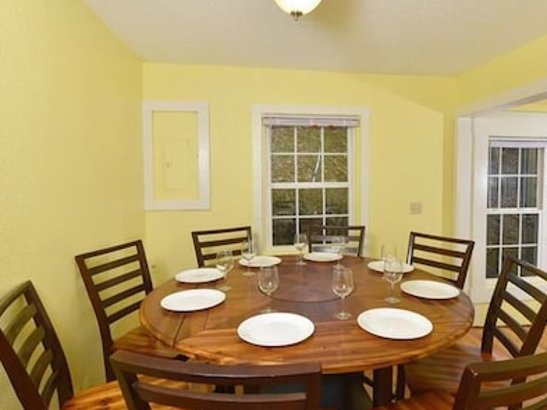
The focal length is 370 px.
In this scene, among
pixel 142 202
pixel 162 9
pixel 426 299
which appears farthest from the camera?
pixel 142 202

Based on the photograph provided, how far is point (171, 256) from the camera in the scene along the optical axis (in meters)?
3.19

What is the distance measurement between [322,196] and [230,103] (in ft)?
3.76

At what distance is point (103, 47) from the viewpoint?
2.41 m

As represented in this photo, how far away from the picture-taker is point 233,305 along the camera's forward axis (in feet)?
5.20

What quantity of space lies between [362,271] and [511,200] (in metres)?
2.27

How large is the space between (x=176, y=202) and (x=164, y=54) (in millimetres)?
1151

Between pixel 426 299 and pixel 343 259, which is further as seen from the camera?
pixel 343 259

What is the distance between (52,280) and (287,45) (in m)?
2.04

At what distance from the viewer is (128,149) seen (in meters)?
2.81

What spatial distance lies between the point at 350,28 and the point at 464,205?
1.90 meters

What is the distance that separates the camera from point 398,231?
3.31 m

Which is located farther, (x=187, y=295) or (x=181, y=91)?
(x=181, y=91)

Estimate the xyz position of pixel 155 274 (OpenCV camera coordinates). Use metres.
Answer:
(-0.97, 0.59, 3.16)

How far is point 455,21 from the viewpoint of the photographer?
2.15 metres

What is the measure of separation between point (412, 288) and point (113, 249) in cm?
160

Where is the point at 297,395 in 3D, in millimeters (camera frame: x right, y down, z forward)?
(52, 396, 740)

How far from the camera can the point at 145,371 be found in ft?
2.46

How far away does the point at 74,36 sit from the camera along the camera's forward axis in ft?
6.70

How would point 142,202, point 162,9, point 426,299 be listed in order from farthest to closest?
point 142,202 > point 162,9 > point 426,299

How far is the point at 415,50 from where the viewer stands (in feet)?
8.72

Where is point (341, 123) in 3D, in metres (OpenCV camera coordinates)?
(0.62, -0.73, 3.25)

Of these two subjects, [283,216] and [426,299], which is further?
[283,216]
